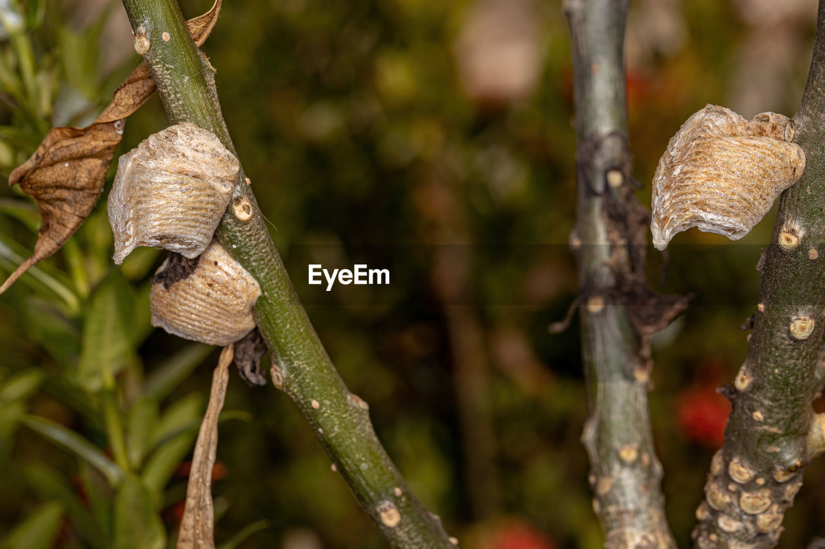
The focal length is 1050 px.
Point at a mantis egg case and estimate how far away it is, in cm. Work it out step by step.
Location: (722, 172)
Endpoints: (651, 222), (794, 128)
Size in pixels = √((794 - 651)² + (222 - 128)²) = 171 px
True size ≈ 2.8 cm
Distance from the camera = focal length × true size / size in pixels = 1050 × 2.8 / 171 = 17.2 cm
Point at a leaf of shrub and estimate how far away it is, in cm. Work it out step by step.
Location: (107, 333)
Endpoints: (94, 392), (120, 271)
Size in pixels = √((120 - 94)² + (392 - 271)²) = 124 px
True size ≈ 2.9 cm
Distance from the camera = focal length × true size / size in pixels = 1050 × 2.9 / 124 = 24.6 cm
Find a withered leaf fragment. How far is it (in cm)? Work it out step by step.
Location: (203, 465)
Endpoints: (192, 548), (223, 348)
Size in pixels = √((223 - 192)² + (548 - 348)²) = 202 px
True size ≈ 3.7 cm
Distance from the camera = focal length × true size / size in pixels = 1050 × 3.7 / 202 = 19.2 cm
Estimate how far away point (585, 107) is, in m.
0.236
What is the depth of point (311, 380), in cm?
19.2
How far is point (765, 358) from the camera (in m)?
0.191
